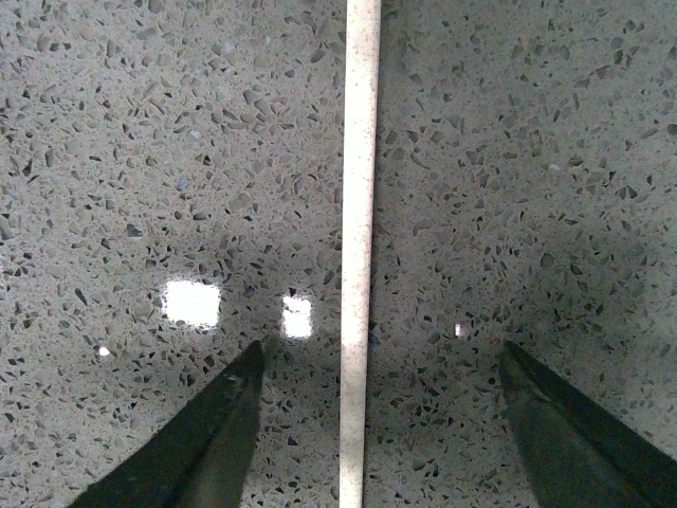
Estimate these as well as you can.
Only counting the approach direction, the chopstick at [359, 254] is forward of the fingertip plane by 7mm.
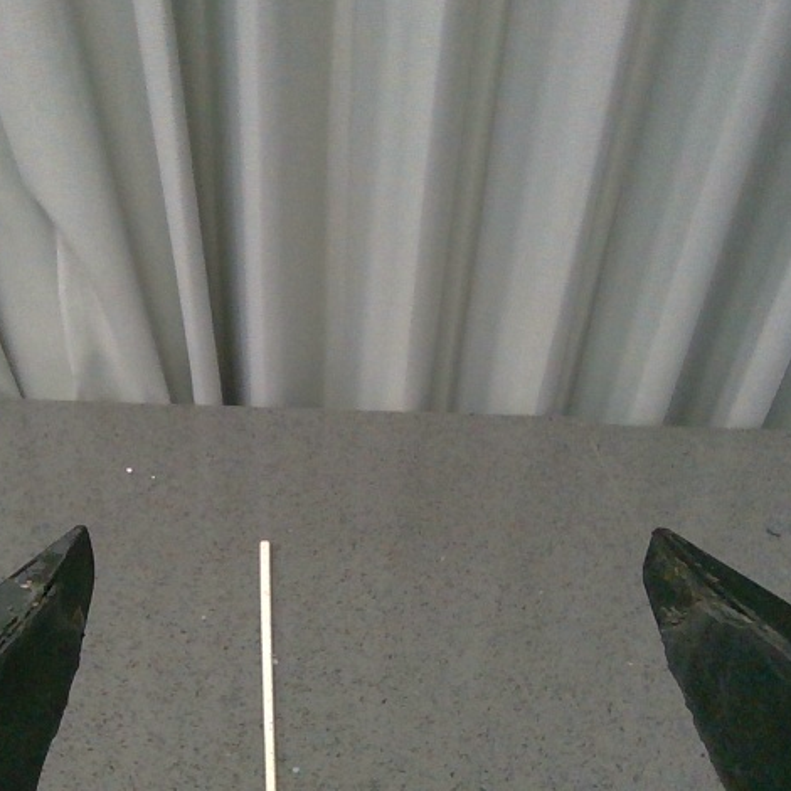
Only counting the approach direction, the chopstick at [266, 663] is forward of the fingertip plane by 197mm.
